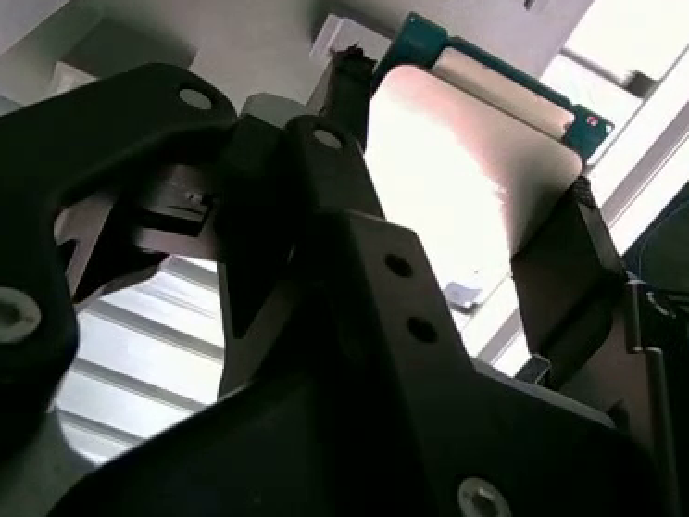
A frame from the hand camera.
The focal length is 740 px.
which is deeper the spot at pixel 569,71 or the spot at pixel 482,323
Reply in plain English.
Looking at the spot at pixel 569,71 and the spot at pixel 482,323, the one further back is the spot at pixel 482,323.
What's the distance from my viewpoint to the spot at pixel 310,76? No need to be exact. Reply in plain English.
The scene depth at the spot at pixel 310,76 is 10 inches.
Need depth of the spot at pixel 367,28 from the camera. No need to be exact. Reply in plain English.
From the viewpoint of this photo, the spot at pixel 367,28 is 9 inches away.
Tell me the distance from the viewpoint to the spot at pixel 447,349. No need to be exact. Reply in plain English.
The distance between the lens and the spot at pixel 447,349 is 3 inches.
I'm wondering how far the spot at pixel 69,358 is from the spot at pixel 195,171. No need to be exact. Reply in plain English.
Between the spot at pixel 195,171 and the spot at pixel 69,358, the distance is 2 inches.
Camera-to-spot at pixel 69,358 range? No need to be exact. Reply in plain English.
From where the picture was taken, the spot at pixel 69,358 is about 3 inches away.
